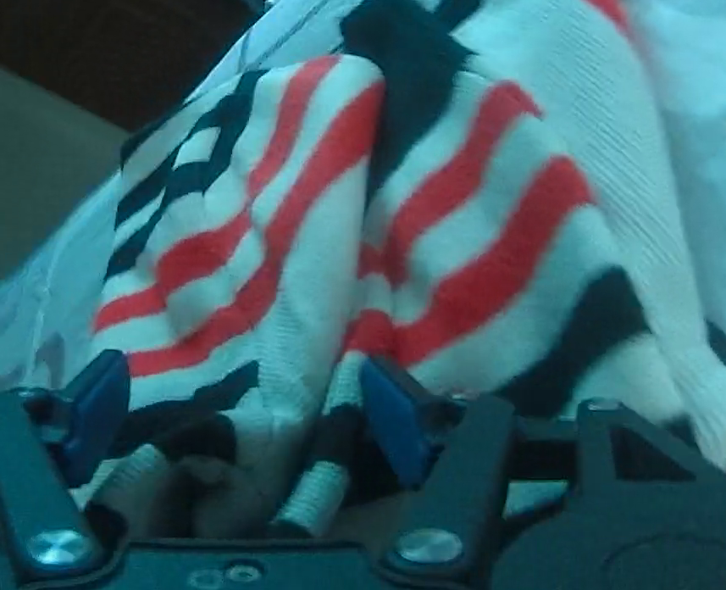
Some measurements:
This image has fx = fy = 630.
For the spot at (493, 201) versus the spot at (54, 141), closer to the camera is the spot at (493, 201).
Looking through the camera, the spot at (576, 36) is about 0.169 metres away.
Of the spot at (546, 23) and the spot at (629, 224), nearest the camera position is the spot at (629, 224).
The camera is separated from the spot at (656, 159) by 0.146 metres.
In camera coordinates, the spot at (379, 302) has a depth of 0.197 metres.
